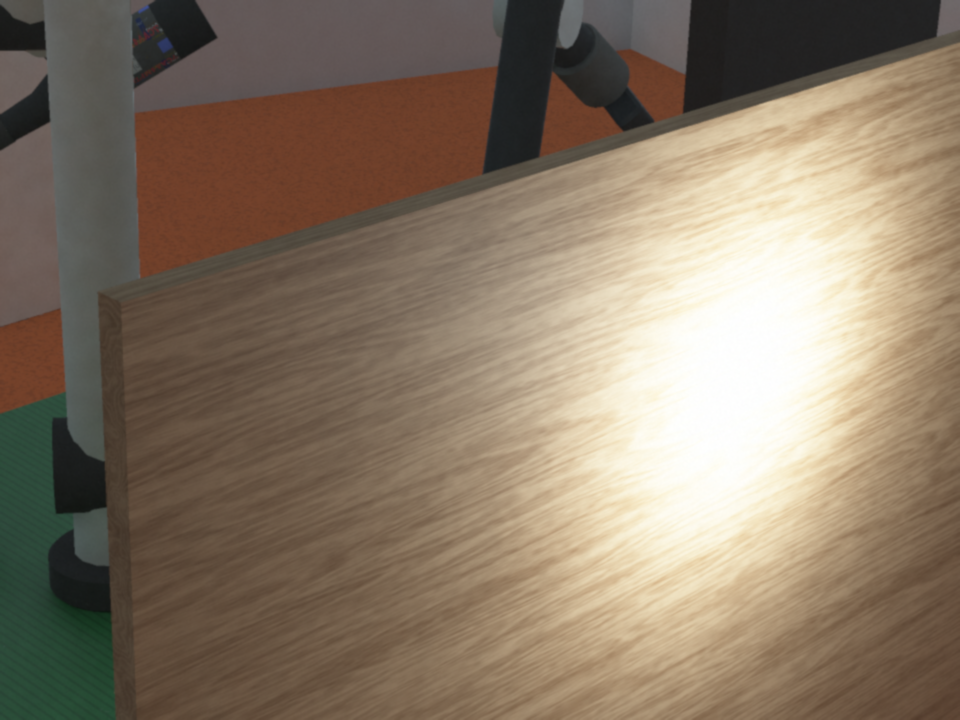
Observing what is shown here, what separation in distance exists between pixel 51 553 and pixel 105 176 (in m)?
0.384

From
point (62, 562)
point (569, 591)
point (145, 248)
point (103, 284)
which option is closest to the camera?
point (569, 591)

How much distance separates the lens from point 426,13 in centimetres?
577.7

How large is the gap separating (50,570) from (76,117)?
440 mm

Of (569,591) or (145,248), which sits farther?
(145,248)

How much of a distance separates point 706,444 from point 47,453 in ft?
2.738

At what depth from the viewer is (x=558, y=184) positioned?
1.337 m

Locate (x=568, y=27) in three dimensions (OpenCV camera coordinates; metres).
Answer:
(0.085, -0.318, 2.078)

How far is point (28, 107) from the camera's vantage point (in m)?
2.040

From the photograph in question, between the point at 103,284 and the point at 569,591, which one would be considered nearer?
the point at 569,591

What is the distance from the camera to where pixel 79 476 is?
182.2 cm

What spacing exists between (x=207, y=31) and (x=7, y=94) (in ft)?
6.936

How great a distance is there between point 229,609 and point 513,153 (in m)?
0.776

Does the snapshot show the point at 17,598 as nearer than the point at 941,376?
No

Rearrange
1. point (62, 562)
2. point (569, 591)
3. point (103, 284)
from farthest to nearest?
point (62, 562), point (103, 284), point (569, 591)

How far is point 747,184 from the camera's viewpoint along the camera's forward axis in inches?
58.32

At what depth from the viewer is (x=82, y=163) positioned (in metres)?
1.667

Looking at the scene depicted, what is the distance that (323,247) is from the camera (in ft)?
3.960

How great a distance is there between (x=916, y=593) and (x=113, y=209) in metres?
0.744

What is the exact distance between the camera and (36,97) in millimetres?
2040

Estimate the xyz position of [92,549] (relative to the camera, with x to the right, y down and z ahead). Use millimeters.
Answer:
(-332, 163, 1865)

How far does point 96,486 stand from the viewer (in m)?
1.826

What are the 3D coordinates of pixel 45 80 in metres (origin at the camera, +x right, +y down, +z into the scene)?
(-0.407, -0.262, 2.040)
